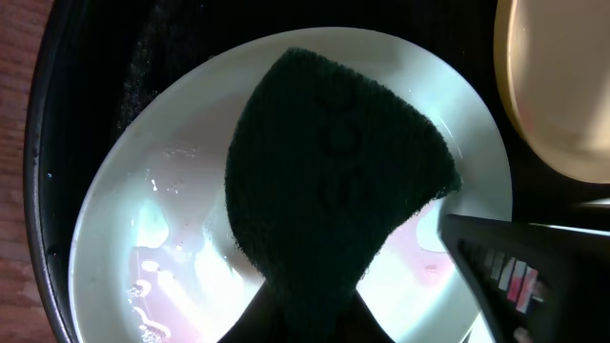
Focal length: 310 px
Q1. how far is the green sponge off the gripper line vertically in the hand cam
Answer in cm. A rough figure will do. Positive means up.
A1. 4

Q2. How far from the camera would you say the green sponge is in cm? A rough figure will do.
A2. 7

